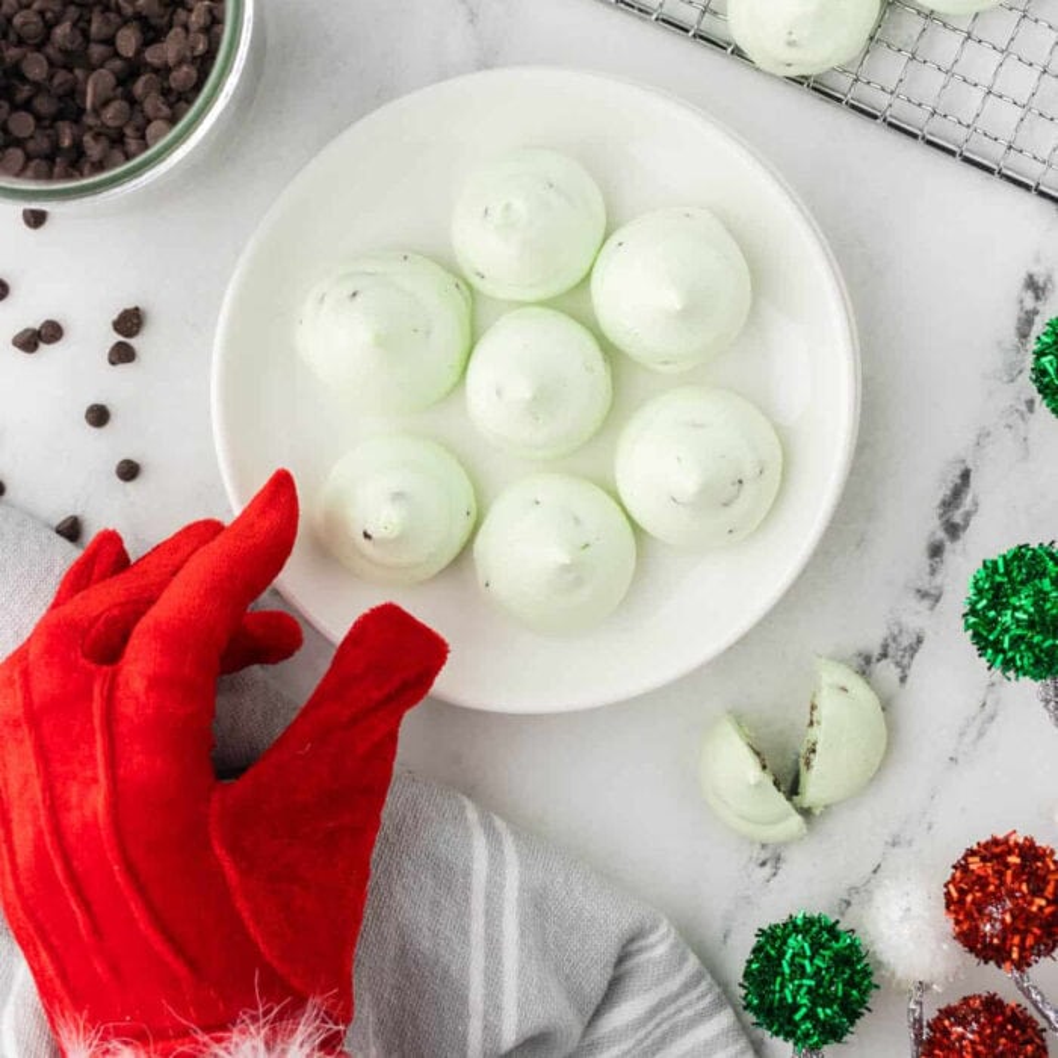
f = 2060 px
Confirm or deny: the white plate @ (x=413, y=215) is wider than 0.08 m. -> yes
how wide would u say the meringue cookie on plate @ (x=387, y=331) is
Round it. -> 0.05 m
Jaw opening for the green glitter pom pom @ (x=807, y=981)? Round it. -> 0.04 m
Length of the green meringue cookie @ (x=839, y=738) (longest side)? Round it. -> 0.05 m
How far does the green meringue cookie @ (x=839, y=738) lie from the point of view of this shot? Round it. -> 0.67 m
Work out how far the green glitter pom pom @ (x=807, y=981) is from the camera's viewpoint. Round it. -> 0.65 m
